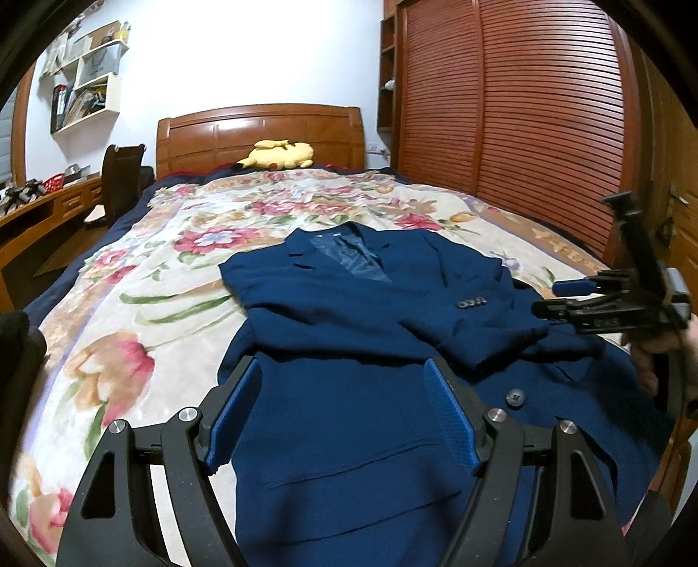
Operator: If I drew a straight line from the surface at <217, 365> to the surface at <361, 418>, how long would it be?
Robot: 5.9 inches.
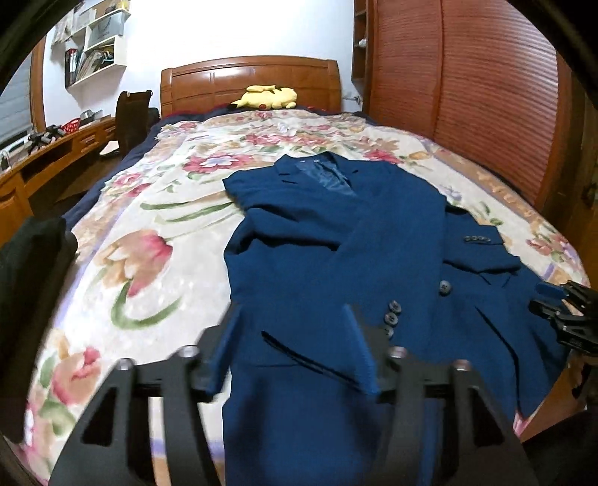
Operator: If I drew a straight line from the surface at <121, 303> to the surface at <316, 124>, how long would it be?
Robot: 48.1 inches.
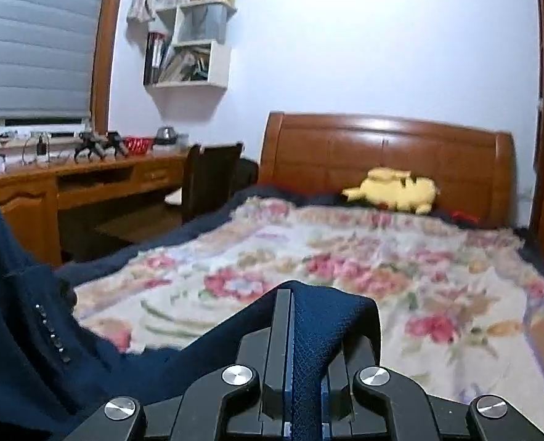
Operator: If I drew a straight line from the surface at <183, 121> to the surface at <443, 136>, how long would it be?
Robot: 67.4 inches.
